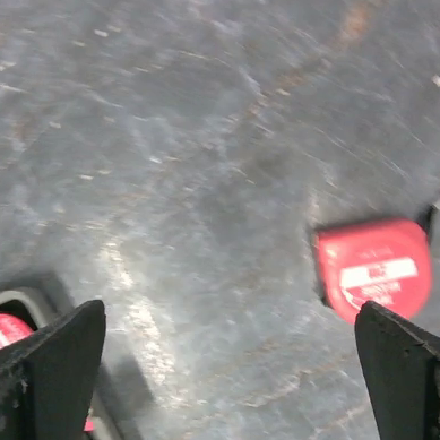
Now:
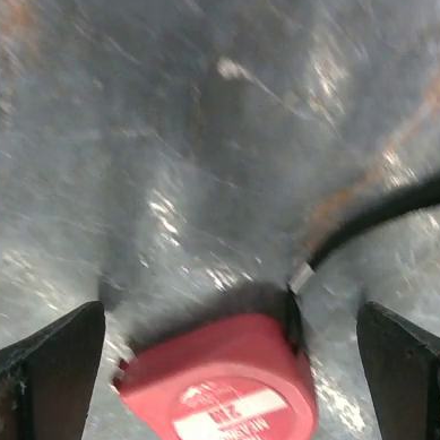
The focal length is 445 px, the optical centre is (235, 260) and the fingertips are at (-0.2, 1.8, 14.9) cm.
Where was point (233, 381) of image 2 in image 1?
[393, 247]
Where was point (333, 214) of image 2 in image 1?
out of view
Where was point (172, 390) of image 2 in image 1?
[354, 245]
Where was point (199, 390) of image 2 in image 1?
[370, 249]
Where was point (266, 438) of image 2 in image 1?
[395, 298]
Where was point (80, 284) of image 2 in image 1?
[309, 174]
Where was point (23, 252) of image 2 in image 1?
[288, 144]
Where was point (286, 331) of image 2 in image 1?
[426, 230]
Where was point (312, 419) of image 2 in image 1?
[428, 290]
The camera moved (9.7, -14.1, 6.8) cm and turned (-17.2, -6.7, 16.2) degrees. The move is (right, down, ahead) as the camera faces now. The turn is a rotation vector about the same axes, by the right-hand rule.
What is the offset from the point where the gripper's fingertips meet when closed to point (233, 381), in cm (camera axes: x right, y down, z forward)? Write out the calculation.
Match in image 1: (393, 247)
Lens distortion: small
With the camera's turn undone = (393, 247) rotated by (17.2, 6.7, -16.2) degrees = (437, 46)
Disparity in y = 46 − 381 = -335 px
Pixels from centre = 46 − 260 = -214 px
Depth = (focal length × move down − pixels from centre × move ahead) ÷ disparity = (445 × (-14.1) − (-214) × 6.8) ÷ (-335) = (-6274.5 − (-1455.2)) ÷ (-335) = -4819.3 ÷ (-335) = 14.4 cm
Right of the camera = (x − centre x) × depth ÷ focal length = (233 − 235) × 14.4 ÷ 445 = -0.1 cm
Down from the camera = (y − centre y) × depth ÷ focal length = (381 − 260) × 14.4 ÷ 445 = 3.9 cm
From the fingertips = (right, down, depth) − fingertips = (-0.1, 3.9, 14.4) − (-0.2, 1.8, 14.9) = (0.1, 2.1, -0.5) cm
Would the fingertips close on that exact spot? yes
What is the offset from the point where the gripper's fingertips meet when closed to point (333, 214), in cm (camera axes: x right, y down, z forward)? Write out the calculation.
Match in image 1: out of view, so can't triangulate
Depth ≈ 13.5 cm
Right of the camera = (x − centre x) × depth ÷ focal length = (333 − 235) × 13.5 ÷ 445 = 3.0 cm
Down from the camera = (y − centre y) × depth ÷ focal length = (214 − 260) × 13.5 ÷ 445 = -1.4 cm
From the fingertips = (right, down, depth) − fingertips = (3.0, -1.4, 13.5) − (-0.2, 1.8, 14.9) = (3.2, -3.2, -1.4) cm
Would the fingertips close on that exact spot? no
